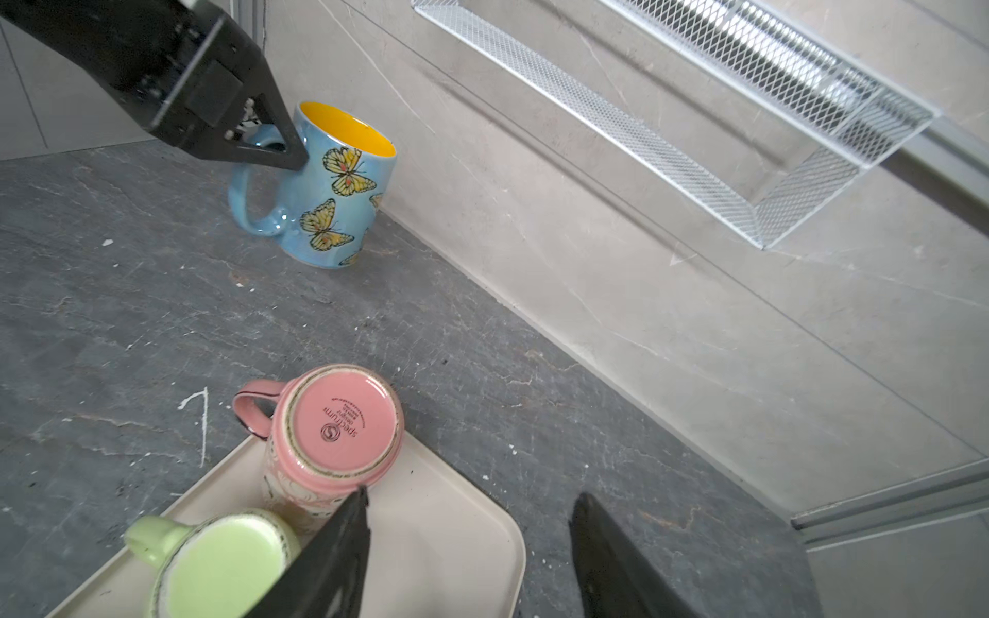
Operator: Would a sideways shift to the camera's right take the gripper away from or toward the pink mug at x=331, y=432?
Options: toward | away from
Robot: away from
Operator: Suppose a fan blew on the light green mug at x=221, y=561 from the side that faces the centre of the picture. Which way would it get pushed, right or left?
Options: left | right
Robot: left
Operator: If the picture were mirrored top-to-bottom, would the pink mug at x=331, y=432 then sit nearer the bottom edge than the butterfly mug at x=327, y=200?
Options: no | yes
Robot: no
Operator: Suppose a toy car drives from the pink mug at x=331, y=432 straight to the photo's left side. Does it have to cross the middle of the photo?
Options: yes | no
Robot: no
